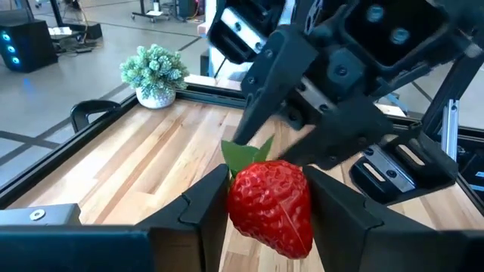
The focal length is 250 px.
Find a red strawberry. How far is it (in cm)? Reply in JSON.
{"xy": [271, 203], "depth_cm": 8.1}
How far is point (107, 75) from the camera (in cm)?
296.5
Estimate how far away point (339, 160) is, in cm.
16.1
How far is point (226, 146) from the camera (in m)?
0.113
